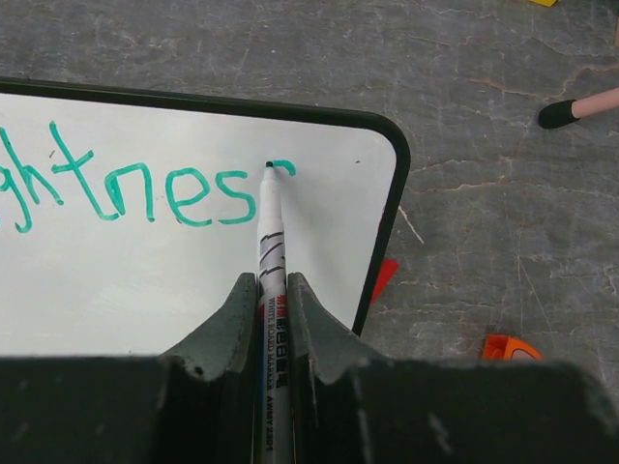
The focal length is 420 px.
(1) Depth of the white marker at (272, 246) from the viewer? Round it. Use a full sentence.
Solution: Relative to the camera, the white marker at (272, 246) sits at a depth of 14 cm.
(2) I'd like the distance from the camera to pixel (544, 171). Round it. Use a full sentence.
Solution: The camera sees pixel (544, 171) at a depth of 35 cm.
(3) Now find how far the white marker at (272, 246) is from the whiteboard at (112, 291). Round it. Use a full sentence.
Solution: distance from the whiteboard at (112, 291) to the white marker at (272, 246) is roughly 13 cm
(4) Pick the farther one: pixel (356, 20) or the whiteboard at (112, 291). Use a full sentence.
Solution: Between pixel (356, 20) and the whiteboard at (112, 291), the one lying at greater depth is pixel (356, 20).
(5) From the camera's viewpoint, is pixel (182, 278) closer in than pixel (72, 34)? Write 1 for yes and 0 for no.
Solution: 1
